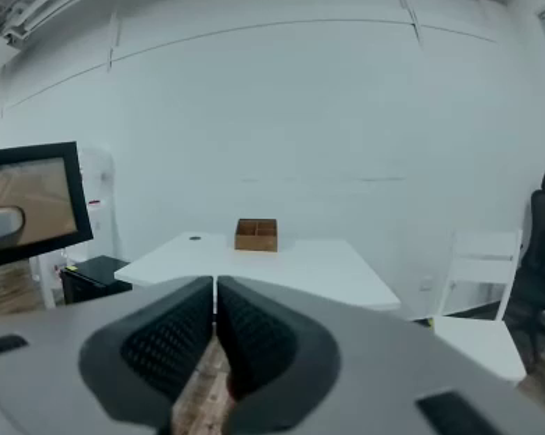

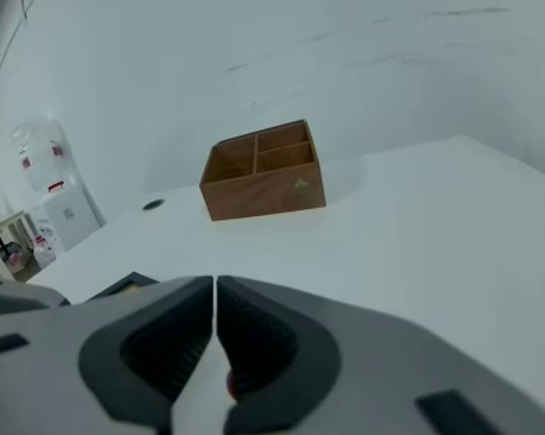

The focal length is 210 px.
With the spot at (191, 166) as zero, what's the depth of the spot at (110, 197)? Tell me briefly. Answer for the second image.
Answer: The spot at (110, 197) is 0.187 m farther back.
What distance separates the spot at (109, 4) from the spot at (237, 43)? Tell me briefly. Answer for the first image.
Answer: Best guess: 1.751 m.
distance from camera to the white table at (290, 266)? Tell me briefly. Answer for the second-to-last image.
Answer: About 0.859 m.
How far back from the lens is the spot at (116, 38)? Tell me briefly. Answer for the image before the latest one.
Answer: 1.136 m.
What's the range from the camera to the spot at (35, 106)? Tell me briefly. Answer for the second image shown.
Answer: Around 0.710 m.
